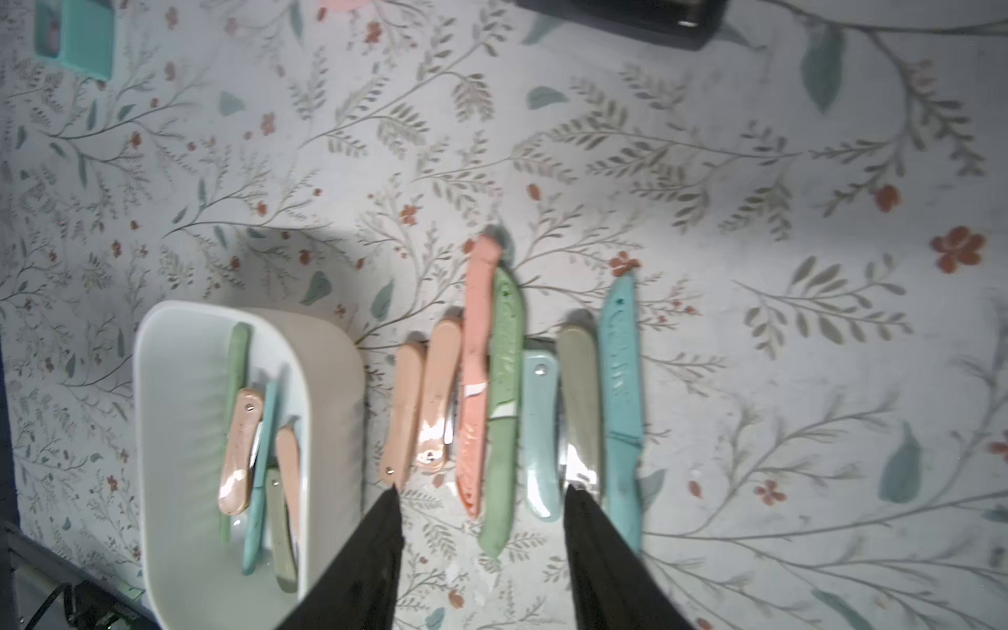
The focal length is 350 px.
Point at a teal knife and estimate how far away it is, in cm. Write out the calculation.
Location: (617, 326)
Edges: (604, 413), (642, 412)
Size in the image = √((642 − 604)² + (413 − 412)²) = 38 px
Actual size ≈ 2.0 cm
Distance = focal length × actual size ÷ size in the image = 350 × 2.0 ÷ 38 = 18.4 cm
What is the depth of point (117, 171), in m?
0.36
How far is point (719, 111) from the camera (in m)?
0.17
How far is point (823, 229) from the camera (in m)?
0.17
